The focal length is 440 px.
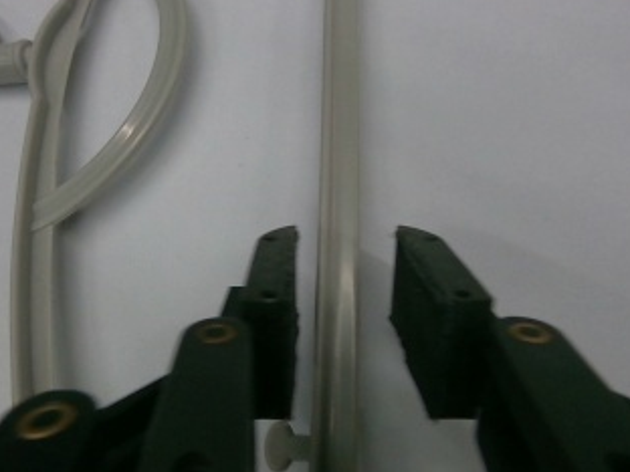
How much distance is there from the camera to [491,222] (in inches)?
4.65

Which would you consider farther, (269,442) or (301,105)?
(301,105)

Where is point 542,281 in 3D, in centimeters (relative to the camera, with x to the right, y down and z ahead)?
(5.8, 1.2, 11.2)

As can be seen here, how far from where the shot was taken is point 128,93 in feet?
0.474

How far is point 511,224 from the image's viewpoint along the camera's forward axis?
117 millimetres

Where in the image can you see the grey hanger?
(338, 146)

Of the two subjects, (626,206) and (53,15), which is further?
(53,15)

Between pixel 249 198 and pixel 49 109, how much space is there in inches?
2.97

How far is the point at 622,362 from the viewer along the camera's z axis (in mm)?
104

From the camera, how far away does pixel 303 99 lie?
137 mm

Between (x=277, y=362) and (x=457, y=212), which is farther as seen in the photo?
(x=457, y=212)

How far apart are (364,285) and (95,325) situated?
77mm

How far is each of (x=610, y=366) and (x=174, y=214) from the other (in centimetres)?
12.0

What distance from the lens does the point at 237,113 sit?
138mm

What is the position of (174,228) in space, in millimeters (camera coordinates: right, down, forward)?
(-41, -2, 127)

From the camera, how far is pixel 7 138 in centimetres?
14.4

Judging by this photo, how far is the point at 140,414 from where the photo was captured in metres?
0.060
